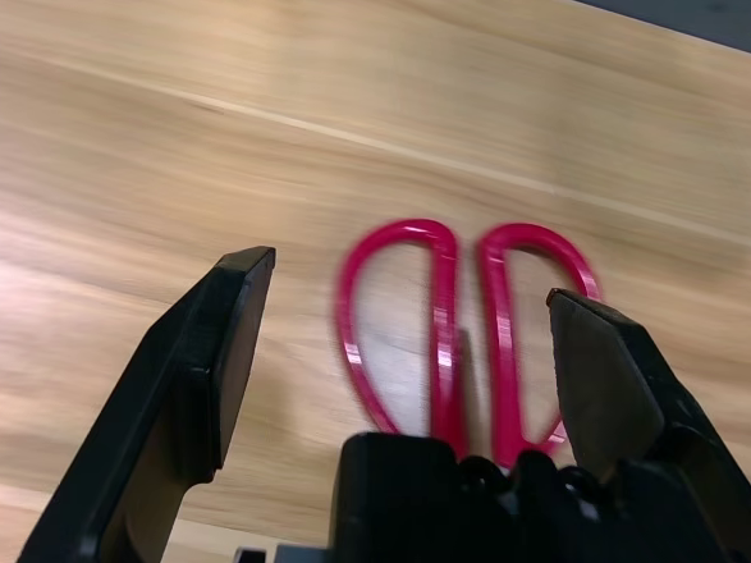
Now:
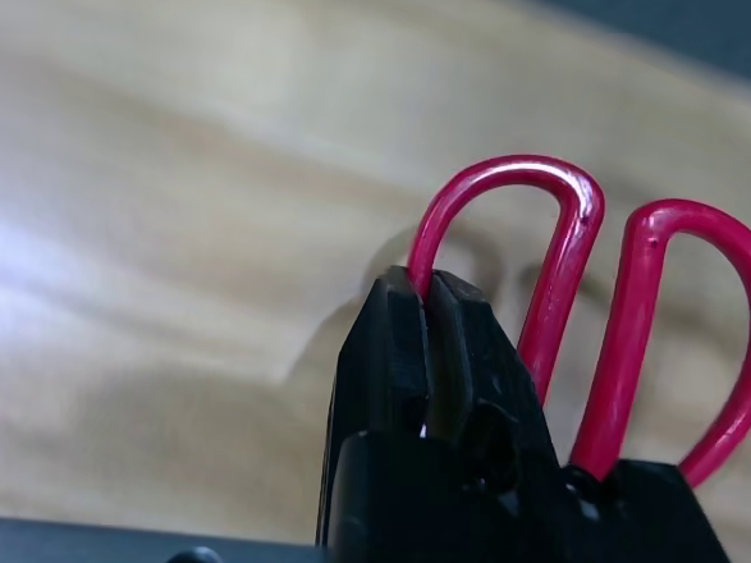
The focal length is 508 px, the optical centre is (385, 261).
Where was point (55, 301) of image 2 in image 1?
[79, 272]
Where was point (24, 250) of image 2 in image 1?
[44, 229]
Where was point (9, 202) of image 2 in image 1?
[23, 188]
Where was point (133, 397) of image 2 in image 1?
hidden
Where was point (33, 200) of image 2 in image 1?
[45, 183]
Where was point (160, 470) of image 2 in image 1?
hidden
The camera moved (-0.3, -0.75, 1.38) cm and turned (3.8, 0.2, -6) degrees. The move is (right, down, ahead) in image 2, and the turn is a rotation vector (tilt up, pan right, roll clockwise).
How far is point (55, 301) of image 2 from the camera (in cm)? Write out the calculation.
In image 1: (79, 272)
Lens distortion: small
With the camera's turn undone = (79, 272) rotated by (-3.8, -0.2, 6) degrees = (75, 273)
Disparity in y = 273 - 301 = -28 px
Pixels from centre = 273 - 261 = 12 px
Depth = (focal length × move down - pixels from centre × move ahead) / disparity = (508 × (-0.75) - 12 × 1.38) / (-28) = (-381 - 16.56) / (-28) = -397.56 / (-28) = 14.2 cm
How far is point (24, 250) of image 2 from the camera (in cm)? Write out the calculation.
In image 1: (44, 229)
Lens distortion: small
With the camera's turn undone = (44, 229) rotated by (-3.8, -0.2, 6) degrees = (46, 227)
Disparity in y = 227 - 250 = -23 px
Pixels from centre = 227 - 261 = -34 px
Depth = (focal length × move down - pixels from centre × move ahead) / disparity = (508 × (-0.75) - (-34) × 1.38) / (-23) = (-381 - (-46.92)) / (-23) = -334.08 / (-23) = 14.5 cm
